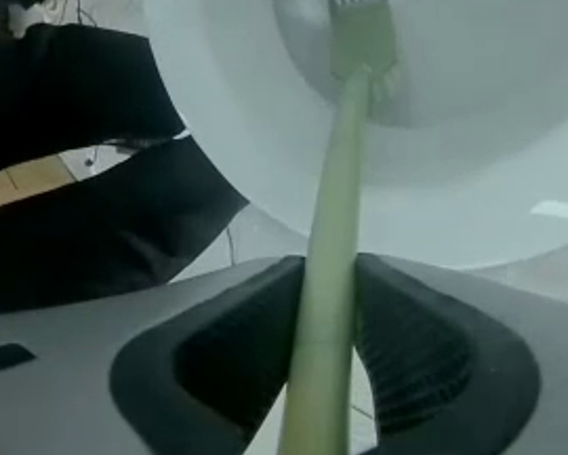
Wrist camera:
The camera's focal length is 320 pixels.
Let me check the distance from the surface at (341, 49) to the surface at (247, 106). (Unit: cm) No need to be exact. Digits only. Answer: 8
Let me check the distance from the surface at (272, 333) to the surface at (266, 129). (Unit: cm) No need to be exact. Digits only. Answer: 15
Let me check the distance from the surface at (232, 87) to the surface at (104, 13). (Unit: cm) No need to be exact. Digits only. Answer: 121
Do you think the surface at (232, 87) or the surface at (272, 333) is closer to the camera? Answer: surface at (272, 333)
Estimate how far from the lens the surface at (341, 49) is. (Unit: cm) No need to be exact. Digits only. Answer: 19
